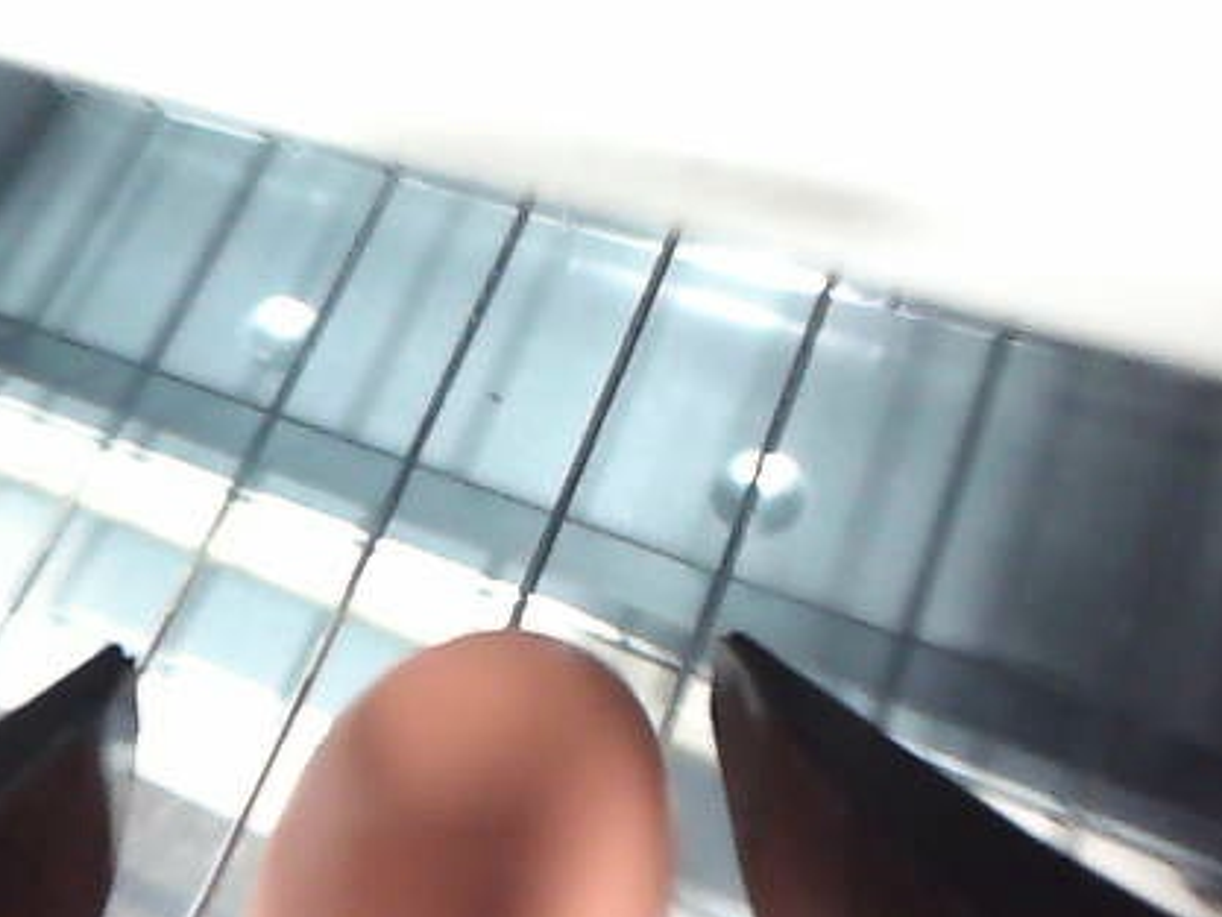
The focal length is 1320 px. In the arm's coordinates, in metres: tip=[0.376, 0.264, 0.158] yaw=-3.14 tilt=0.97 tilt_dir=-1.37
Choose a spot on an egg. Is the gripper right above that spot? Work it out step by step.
Egg: at (464, 854)
Going straight down, the gripper lands at: (478, 741)
Error right in the picture ~ -0.001 m
Error up in the picture ~ -0.012 m
Picture right, in the arm's axes = (cos(yaw), sin(yaw)) = (cos(-3.14), sin(-3.14)) = (-1.000, -0.002)
Picture up, in the arm's axes = (-sin(yaw), cos(yaw)) = (0.002, -1.000)
Move = error right * picture right + error up * picture up = -0.001 * (-1.000, -0.002) + (-0.012) * (0.002, -1.000) = (0.001, 0.012) m
Target = tip + move = (0.376, 0.264) + (0.001, 0.012) = (0.377, 0.276) m
Length of the move = sqrt(0.001**2 + 0.012**2) = 0.012 m
Lined up (within 0.02 m)? 0.012 < 0.02, so yes
